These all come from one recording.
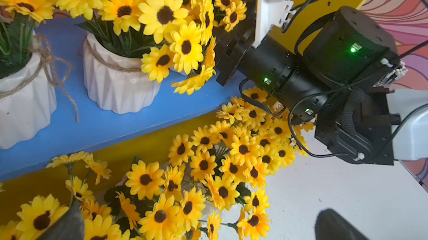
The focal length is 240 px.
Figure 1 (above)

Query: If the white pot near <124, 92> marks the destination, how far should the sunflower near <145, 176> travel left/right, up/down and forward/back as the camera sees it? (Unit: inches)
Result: left 1.0, then up 3.2, then forward 0.4
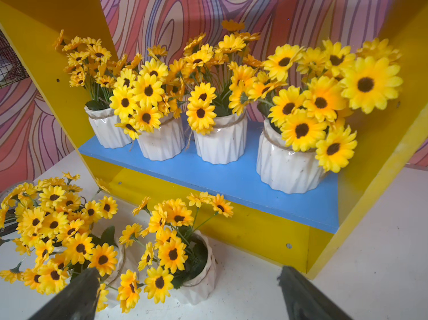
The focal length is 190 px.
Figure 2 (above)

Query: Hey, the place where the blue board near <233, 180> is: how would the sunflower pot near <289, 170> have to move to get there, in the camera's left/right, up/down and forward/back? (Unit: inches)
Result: left 2.4, then down 0.6, then forward 2.5
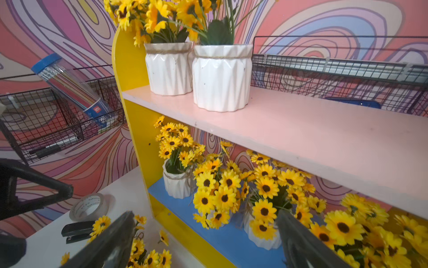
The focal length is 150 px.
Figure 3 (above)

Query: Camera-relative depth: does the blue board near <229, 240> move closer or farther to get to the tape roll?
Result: farther
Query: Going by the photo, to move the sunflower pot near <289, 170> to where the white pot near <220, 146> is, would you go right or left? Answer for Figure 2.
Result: left
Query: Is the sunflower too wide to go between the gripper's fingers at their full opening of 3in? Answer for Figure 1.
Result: nope
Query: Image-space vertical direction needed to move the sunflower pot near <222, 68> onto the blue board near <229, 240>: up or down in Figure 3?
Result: down
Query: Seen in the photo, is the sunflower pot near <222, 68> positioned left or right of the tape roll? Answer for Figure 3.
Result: right
